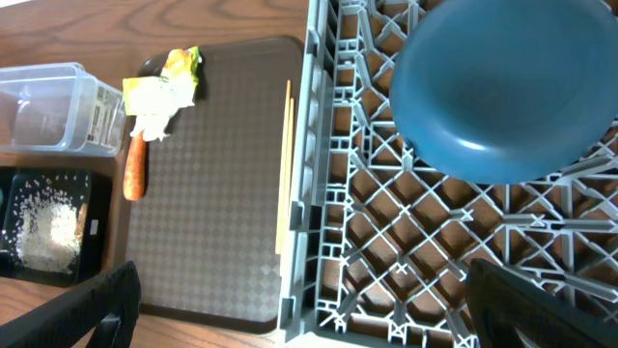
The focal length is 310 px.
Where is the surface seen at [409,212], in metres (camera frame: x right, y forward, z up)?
(0.121, 0.365, -0.046)

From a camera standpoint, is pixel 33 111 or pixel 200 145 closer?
pixel 200 145

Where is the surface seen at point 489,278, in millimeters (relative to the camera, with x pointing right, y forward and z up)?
(48, 82, -28)

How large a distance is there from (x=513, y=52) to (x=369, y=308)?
301 mm

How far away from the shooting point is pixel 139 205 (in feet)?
1.643

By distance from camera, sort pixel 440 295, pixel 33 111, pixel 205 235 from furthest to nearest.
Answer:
pixel 33 111 → pixel 205 235 → pixel 440 295

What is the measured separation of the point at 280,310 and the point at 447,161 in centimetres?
21.3

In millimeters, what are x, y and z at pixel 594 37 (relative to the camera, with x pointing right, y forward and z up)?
(230, 249, 108)

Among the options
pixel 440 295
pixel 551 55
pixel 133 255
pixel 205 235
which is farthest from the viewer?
pixel 133 255

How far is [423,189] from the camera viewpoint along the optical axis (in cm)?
37.0

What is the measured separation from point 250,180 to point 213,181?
0.199 feet

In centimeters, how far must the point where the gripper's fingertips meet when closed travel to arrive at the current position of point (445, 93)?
24.6

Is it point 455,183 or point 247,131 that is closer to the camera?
point 455,183

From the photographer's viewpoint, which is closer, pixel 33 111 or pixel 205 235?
pixel 205 235

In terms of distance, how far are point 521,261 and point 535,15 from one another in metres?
0.234

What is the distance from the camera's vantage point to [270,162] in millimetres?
440

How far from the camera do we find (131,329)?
0.285ft

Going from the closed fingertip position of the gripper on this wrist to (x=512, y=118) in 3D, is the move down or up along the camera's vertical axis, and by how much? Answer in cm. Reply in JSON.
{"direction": "up", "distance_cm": 8.0}

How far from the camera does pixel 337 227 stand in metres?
0.386

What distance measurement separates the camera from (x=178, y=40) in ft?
1.735

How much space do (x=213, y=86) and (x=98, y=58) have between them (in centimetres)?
27.5

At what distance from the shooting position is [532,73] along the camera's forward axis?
0.852ft

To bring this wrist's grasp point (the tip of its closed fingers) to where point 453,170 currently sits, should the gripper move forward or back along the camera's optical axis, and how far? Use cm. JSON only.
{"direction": "forward", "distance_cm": 20.1}

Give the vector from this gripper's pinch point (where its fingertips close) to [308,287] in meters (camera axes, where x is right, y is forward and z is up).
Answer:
(0.003, 0.265, -0.097)

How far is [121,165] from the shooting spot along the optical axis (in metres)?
0.525

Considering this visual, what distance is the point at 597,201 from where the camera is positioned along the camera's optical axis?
311 millimetres

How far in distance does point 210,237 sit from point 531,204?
15.78 inches
